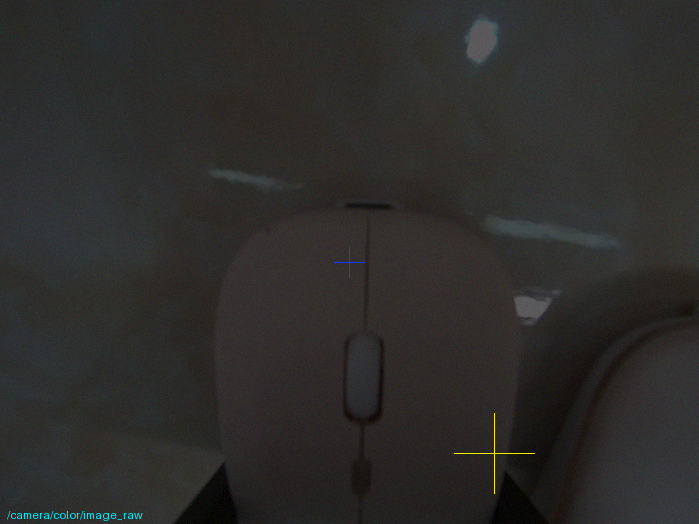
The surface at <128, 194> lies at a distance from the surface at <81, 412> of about 2.5 inches.
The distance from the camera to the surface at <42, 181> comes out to 2.8 inches.
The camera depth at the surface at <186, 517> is 2.5 inches.
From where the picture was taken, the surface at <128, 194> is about 2.8 inches away.
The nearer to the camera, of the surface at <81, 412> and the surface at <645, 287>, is the surface at <645, 287>.
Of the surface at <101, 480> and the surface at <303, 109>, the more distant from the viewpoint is the surface at <101, 480>.
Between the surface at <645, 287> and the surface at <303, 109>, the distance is 3.0 inches.
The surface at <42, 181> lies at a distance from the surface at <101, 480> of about 3.4 inches.
